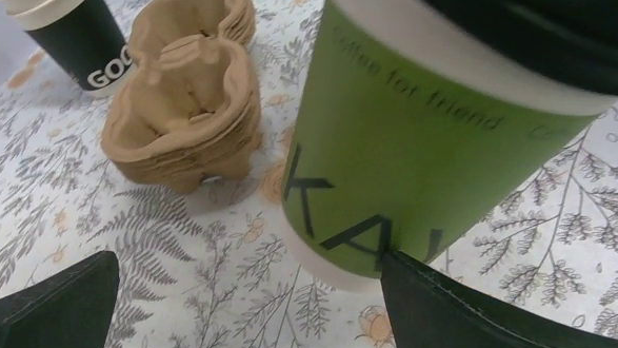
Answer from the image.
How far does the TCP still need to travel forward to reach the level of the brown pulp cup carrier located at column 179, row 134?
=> roughly 0.124 metres
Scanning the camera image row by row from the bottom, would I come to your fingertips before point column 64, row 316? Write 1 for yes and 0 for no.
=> 0
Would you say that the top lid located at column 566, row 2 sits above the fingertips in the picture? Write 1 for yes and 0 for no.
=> 1
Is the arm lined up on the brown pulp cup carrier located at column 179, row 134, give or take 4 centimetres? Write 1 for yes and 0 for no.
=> 0
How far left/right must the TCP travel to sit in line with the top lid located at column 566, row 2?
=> 0.059 metres to the right
